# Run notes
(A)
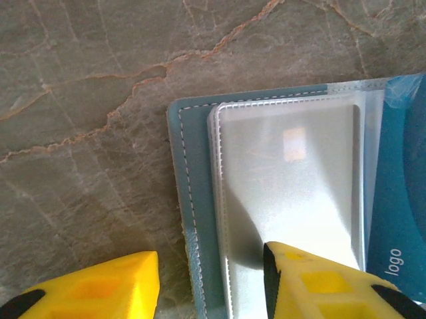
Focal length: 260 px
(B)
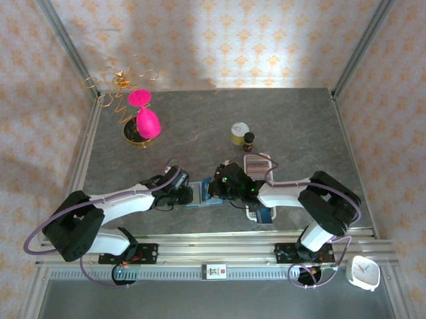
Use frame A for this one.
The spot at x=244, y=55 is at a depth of 94 millimeters.
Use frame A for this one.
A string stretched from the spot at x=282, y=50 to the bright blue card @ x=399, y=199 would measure 71 millimeters.
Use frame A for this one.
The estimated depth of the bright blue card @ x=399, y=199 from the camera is 97 millimeters.
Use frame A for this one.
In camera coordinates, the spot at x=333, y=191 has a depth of 99 millimeters.
